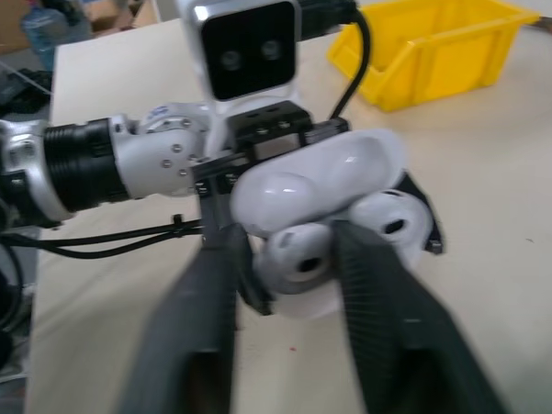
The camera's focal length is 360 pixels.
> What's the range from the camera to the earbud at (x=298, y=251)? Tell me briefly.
About 3.8 inches.
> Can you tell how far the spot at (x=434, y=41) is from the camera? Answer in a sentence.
It's about 13.3 inches away.
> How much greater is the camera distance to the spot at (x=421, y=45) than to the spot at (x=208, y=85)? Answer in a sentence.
My estimate is 7.0 inches.
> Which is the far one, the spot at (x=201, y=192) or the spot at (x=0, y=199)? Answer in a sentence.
My answer is the spot at (x=0, y=199).
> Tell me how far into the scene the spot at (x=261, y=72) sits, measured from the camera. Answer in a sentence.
The spot at (x=261, y=72) sits about 6.2 inches away.
